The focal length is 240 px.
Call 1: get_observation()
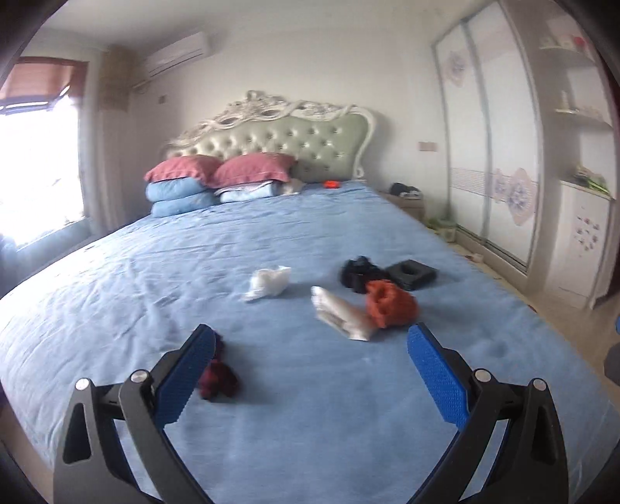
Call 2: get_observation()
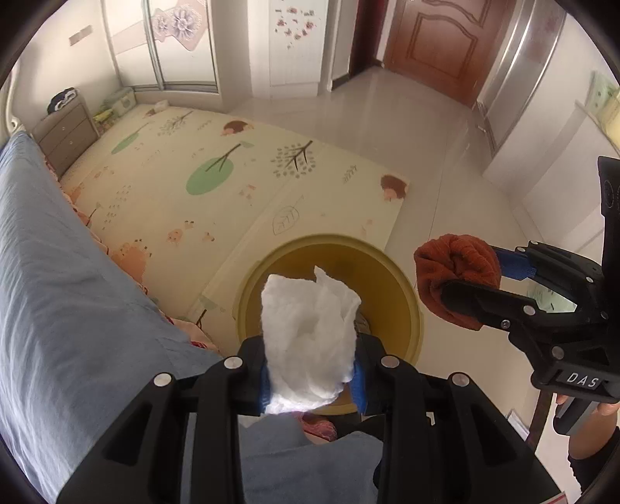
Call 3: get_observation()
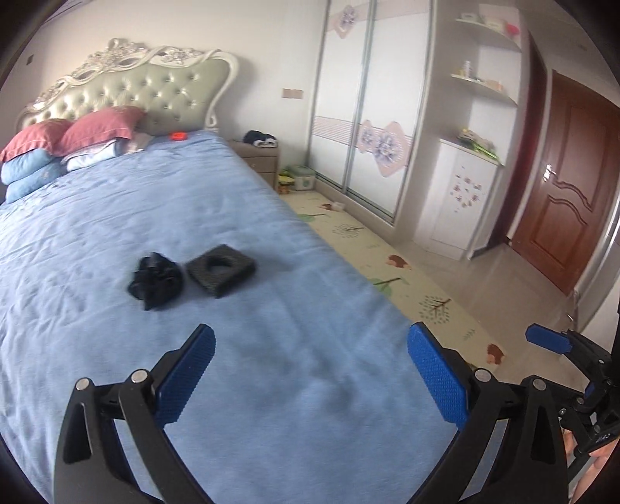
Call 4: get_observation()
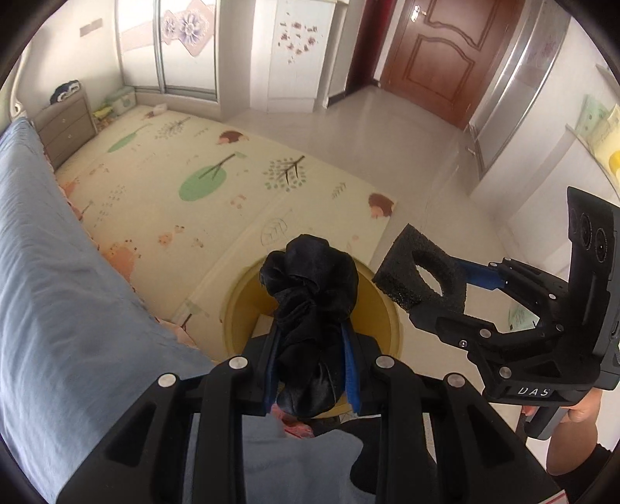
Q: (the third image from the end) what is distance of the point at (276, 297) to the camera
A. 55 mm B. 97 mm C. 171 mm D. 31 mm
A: B
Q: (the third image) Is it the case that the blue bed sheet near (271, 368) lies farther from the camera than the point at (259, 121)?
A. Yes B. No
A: B
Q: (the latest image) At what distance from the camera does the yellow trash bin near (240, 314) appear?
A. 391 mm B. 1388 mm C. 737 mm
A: A
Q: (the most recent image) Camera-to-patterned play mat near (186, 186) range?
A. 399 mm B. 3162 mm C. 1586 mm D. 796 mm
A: D
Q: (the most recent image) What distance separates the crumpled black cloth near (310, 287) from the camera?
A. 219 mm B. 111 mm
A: B
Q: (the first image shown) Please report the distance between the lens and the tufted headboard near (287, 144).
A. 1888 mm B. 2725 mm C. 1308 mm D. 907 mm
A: A
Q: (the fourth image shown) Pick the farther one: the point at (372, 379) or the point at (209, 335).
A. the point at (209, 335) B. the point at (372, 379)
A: A
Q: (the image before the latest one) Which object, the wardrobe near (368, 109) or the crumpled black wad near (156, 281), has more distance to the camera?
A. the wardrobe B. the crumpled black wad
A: A
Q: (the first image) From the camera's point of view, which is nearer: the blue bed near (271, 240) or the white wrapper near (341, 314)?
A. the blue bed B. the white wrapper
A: B
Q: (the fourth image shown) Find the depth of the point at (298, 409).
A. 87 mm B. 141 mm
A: A
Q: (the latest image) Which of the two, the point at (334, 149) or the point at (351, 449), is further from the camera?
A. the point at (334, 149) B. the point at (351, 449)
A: A
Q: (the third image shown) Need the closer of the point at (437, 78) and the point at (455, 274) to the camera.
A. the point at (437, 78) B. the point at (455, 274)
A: A
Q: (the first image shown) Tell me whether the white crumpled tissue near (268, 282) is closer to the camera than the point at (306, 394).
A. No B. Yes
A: A
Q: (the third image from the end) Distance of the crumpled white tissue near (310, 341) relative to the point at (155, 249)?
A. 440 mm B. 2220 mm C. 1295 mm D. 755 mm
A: D
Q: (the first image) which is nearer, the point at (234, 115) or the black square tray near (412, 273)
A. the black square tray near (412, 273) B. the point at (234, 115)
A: A
